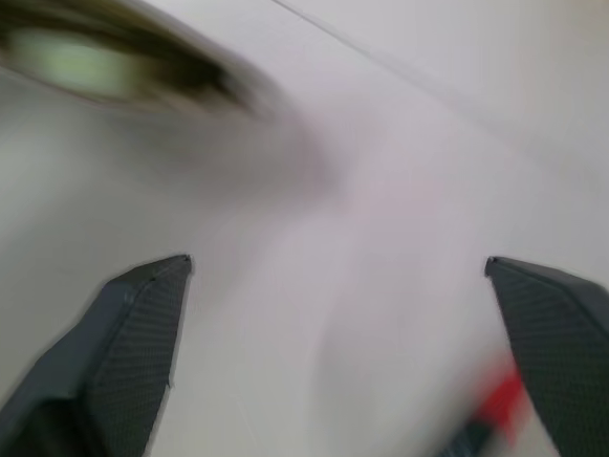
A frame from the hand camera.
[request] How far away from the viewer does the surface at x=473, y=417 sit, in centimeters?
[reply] Maybe 16.9 cm.
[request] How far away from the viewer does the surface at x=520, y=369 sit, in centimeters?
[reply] Maybe 8.8 cm.
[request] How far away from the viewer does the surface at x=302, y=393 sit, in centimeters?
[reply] Maybe 16.0 cm.
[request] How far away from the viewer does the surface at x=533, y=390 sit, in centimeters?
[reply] Maybe 8.3 cm.
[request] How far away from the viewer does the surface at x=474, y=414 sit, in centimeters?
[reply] Maybe 16.9 cm.
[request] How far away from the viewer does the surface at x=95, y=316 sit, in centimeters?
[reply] Maybe 6.5 cm.
